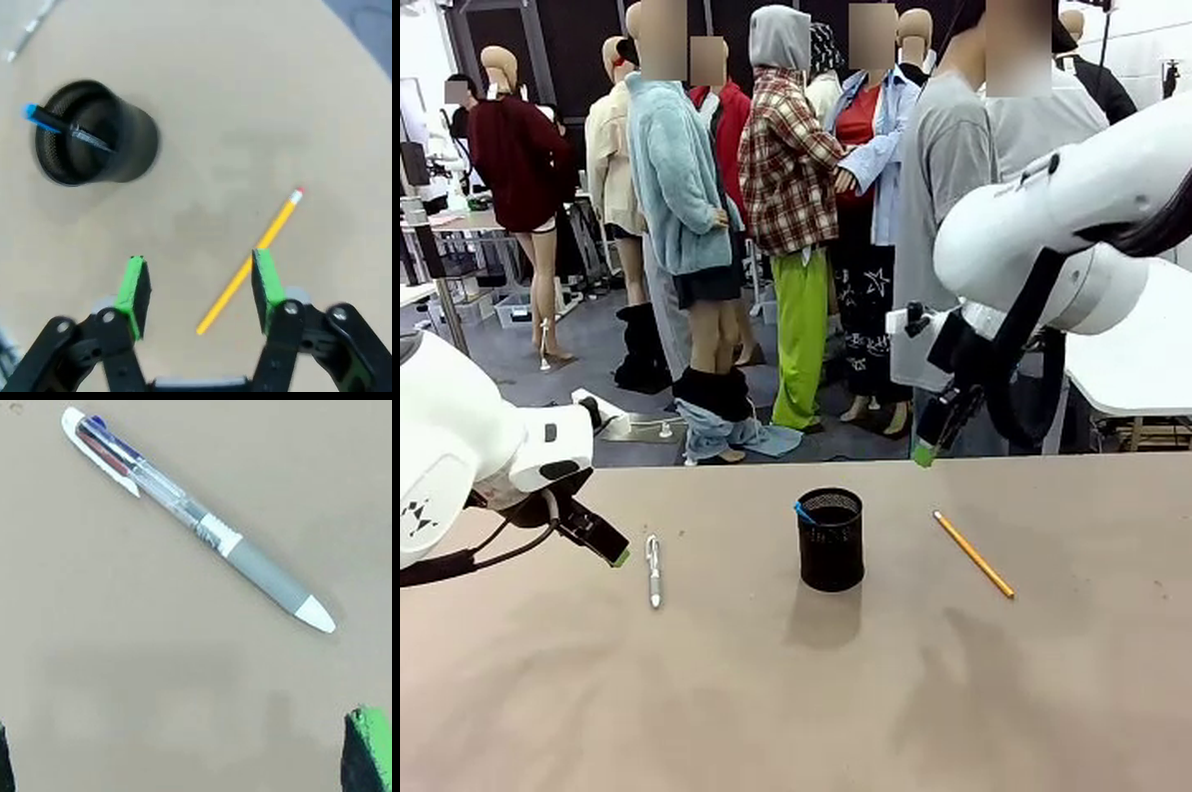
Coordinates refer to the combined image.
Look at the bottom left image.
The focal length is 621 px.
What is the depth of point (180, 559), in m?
0.250
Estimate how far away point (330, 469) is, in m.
0.245
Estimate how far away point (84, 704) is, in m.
0.249
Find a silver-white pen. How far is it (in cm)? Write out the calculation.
Position in the image: (194, 517)
Opposite edges: (65, 414), (329, 633)
Span in the image = √((329 - 65)² + (633 - 414)²) = 343 px
Physical span ≈ 14.1 cm
Depth = focal length × physical span / span in the image = 621 × 14.1 / 343 = 25.5 cm
